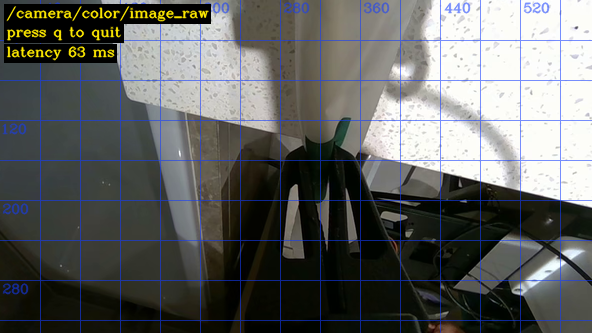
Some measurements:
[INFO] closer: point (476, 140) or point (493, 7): Point (493, 7).
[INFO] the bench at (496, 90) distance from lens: 220mm.
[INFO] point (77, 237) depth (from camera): 1111mm.
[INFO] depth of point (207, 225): 846mm.
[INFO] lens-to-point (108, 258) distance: 1157mm.
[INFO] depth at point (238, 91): 259mm.
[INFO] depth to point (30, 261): 1270mm.
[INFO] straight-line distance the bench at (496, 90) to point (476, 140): 42mm.
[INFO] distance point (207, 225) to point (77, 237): 598mm.
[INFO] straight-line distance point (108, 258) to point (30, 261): 404mm.
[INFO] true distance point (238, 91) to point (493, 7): 177mm.
